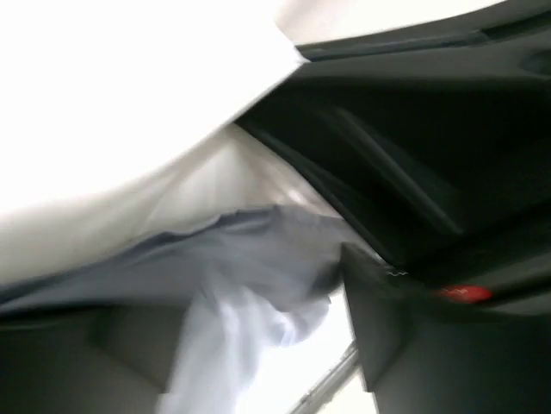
Prompt: What's the 3D distance the surface at (341, 122) to the surface at (439, 317)? Round it.
Response: 6 cm

Prompt: Which of the surface at (139, 392) or the surface at (439, 317) is the shorter distance from the camera?
Response: The surface at (439, 317)

Prompt: Is the surface at (433, 102) more in the foreground than the surface at (445, 390)? True or false?
Response: False

Prompt: What depth does the camera see the surface at (334, 394) at? Round it.
Response: 38 cm

